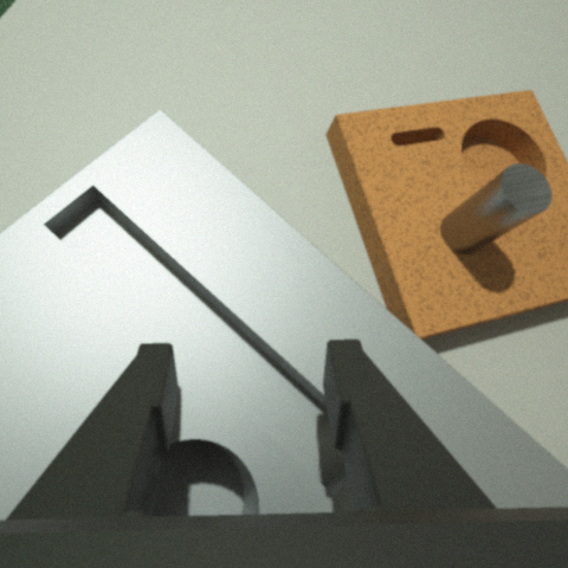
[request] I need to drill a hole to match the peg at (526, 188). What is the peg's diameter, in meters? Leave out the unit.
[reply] 0.019
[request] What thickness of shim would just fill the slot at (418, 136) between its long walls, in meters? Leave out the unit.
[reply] 0.007
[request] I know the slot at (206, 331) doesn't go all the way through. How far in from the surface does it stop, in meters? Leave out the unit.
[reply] 0.010
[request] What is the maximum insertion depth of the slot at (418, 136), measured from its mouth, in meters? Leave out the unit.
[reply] 0.012
